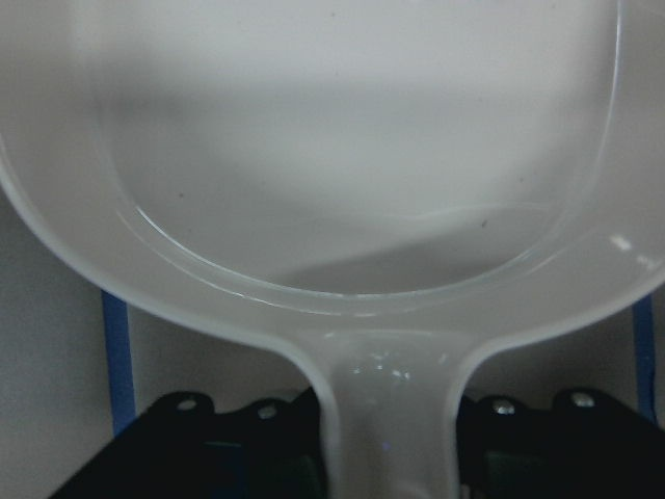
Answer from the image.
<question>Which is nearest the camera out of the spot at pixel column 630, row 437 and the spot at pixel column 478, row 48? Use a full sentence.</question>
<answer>Out of the spot at pixel column 630, row 437 and the spot at pixel column 478, row 48, closest to the camera is the spot at pixel column 630, row 437.</answer>
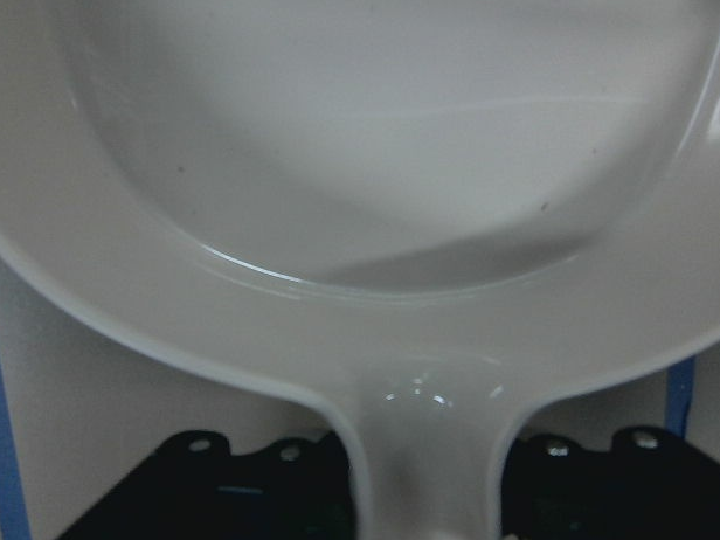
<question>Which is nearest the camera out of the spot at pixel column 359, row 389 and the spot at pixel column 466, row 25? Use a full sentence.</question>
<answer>Out of the spot at pixel column 359, row 389 and the spot at pixel column 466, row 25, closest to the camera is the spot at pixel column 359, row 389.</answer>
